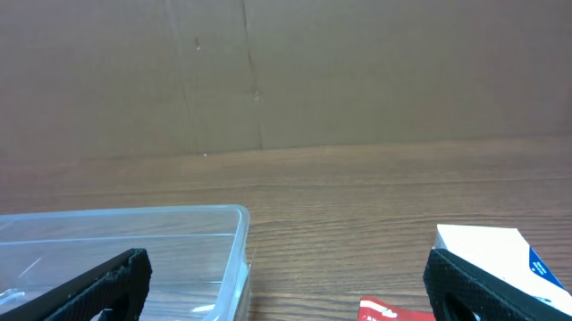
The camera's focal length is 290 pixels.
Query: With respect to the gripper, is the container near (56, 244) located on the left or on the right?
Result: Going by the photo, left.
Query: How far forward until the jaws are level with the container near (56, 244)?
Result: Around 164mm to go.
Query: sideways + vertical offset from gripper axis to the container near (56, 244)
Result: Move the gripper 240mm to the left and 137mm down.
